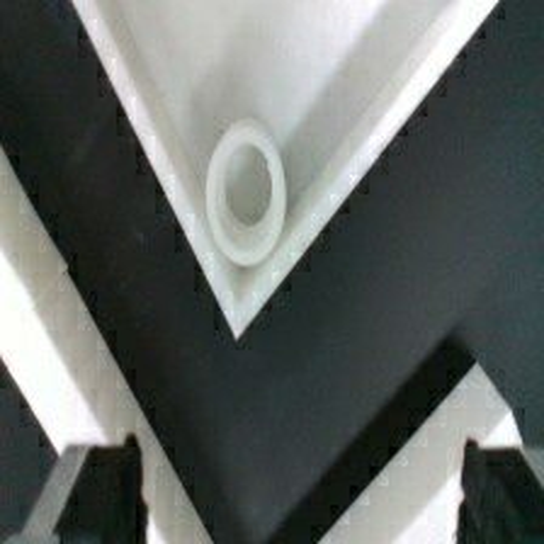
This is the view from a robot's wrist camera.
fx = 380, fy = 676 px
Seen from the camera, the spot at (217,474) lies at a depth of 20.5 cm.
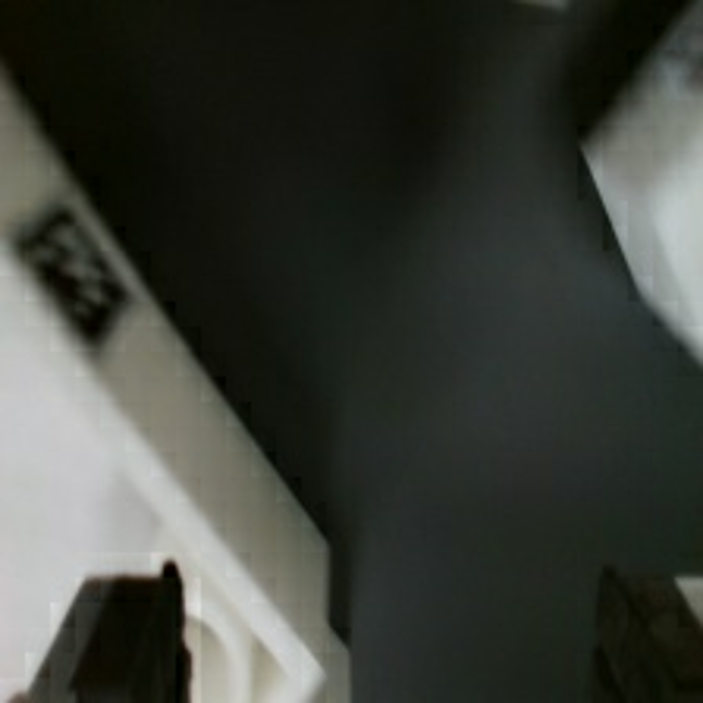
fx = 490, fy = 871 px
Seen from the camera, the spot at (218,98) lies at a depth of 12.5 cm.
